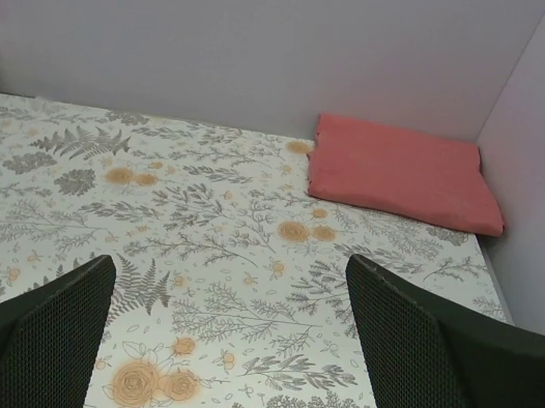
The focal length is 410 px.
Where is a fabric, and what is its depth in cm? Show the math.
Location: (416, 175)
Endpoints: (312, 153), (491, 192)
Span in the image = √((491 − 312)² + (192 − 153)²) = 183 px
Actual span ≈ 26.1 cm
Depth = focal length × actual span / span in the image = 410 × 26.1 / 183 = 58.5 cm
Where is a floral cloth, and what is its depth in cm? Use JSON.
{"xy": [231, 354], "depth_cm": 39.3}
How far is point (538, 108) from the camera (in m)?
0.521
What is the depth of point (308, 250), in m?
0.505
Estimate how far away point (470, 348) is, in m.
0.071
